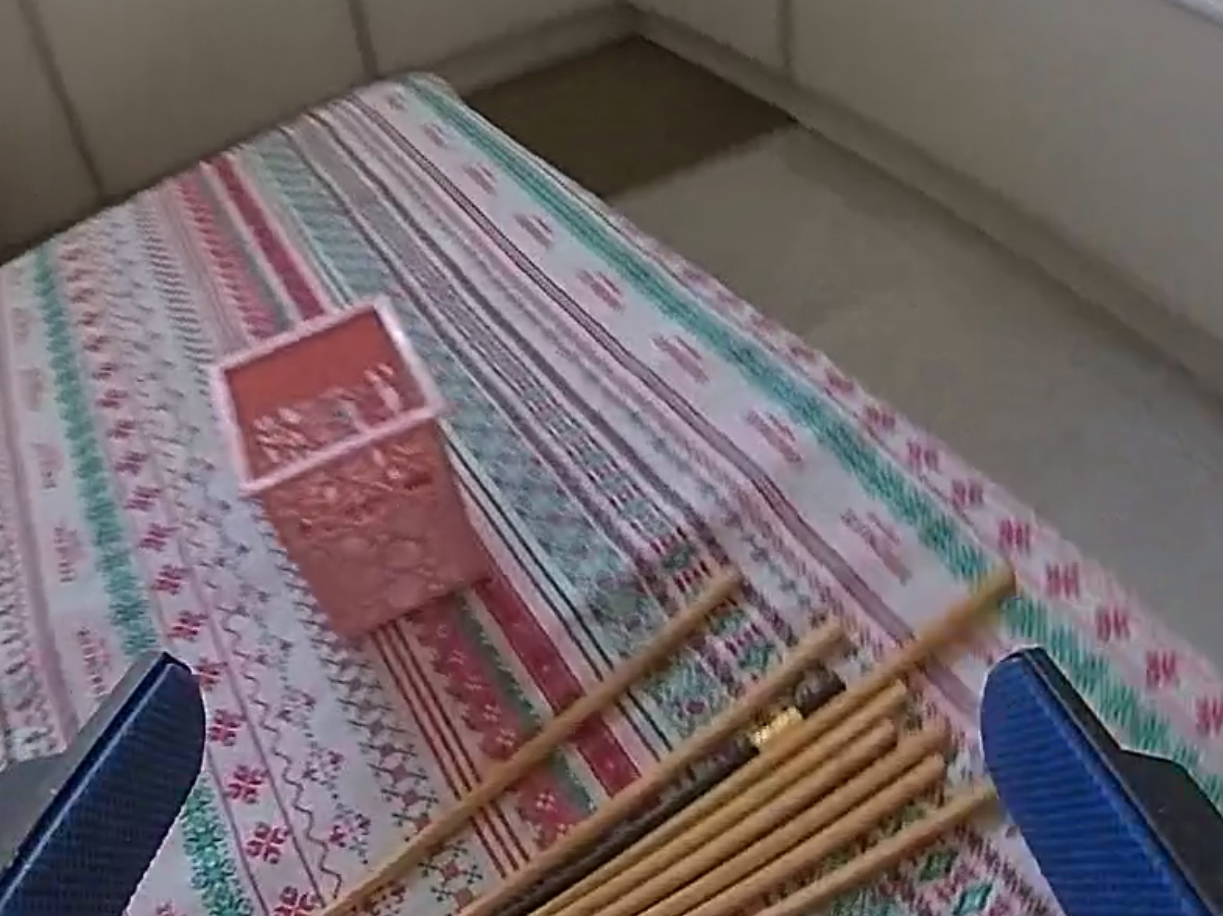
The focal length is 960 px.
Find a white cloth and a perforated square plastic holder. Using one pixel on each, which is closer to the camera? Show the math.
White cloth: pixel (102, 627), depth ≈ 40.4 cm
Perforated square plastic holder: pixel (359, 494), depth ≈ 32.7 cm
Comparison: 32.7 < 40.4
Closer: perforated square plastic holder
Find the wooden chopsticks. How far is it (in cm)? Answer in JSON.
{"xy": [700, 885], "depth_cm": 30.3}
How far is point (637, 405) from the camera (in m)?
0.480
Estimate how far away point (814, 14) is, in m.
1.020
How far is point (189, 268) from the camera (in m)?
0.595
